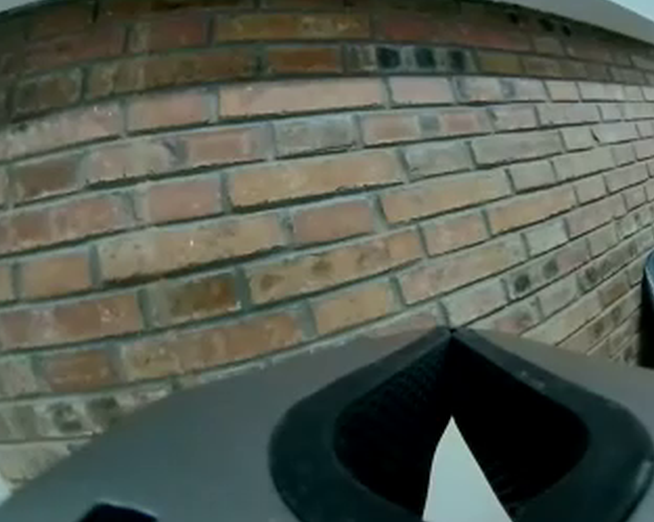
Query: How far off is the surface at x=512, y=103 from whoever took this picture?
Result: roughly 46.0 cm
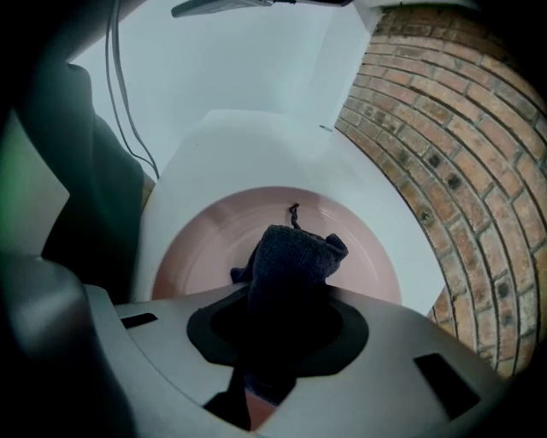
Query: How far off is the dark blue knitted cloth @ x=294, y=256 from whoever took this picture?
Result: roughly 7.9 cm
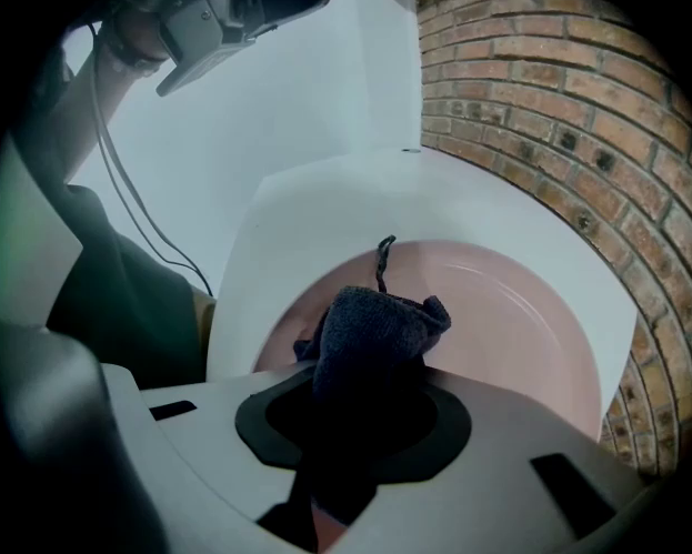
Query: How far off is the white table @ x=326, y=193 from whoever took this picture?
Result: roughly 31.0 cm
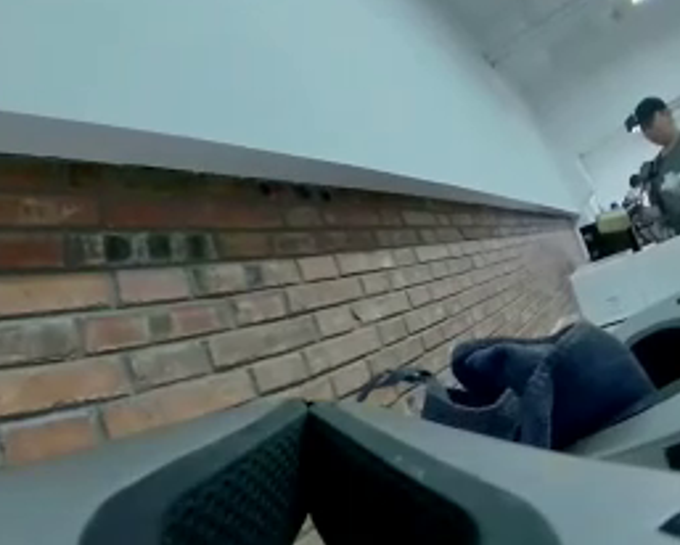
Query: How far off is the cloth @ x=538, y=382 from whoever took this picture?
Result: roughly 17.0 cm
